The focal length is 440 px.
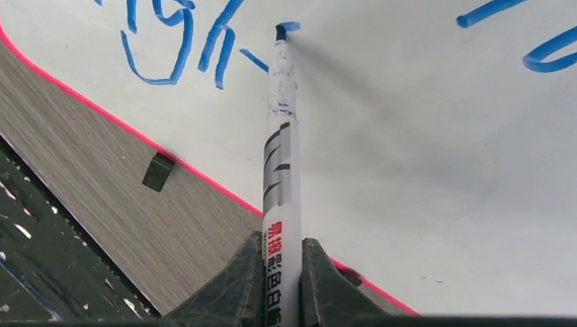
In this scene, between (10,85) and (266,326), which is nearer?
(266,326)

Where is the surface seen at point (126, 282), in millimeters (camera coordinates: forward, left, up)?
(323, 122, -90)

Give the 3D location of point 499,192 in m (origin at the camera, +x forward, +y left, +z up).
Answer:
(0.160, -0.078, -0.011)

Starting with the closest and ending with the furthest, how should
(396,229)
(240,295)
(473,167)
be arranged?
1. (240,295)
2. (473,167)
3. (396,229)

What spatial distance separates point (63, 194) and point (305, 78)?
0.221 metres

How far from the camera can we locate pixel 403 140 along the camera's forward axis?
0.536 feet

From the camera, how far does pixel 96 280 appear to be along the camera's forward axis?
1.056ft

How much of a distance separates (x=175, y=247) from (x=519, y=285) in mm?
222

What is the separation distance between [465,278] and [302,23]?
158 millimetres

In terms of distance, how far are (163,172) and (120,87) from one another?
0.058 metres

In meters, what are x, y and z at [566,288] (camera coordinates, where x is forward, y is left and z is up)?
(0.188, -0.123, -0.055)

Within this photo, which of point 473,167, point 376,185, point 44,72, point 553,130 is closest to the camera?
point 553,130

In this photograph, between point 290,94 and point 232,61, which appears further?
point 232,61

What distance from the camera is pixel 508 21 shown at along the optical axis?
11.0cm

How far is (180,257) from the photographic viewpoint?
1.042 ft

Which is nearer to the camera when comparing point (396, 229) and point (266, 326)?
point (266, 326)

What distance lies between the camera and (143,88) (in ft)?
0.720

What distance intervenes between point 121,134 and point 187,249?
0.093 metres

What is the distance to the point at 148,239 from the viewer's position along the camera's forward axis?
1.026ft

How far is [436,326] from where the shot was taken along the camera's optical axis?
0.034 m

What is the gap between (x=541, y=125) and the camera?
12.9 centimetres

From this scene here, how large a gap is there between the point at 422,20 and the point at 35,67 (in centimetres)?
22.2

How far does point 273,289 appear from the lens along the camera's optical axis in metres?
0.103
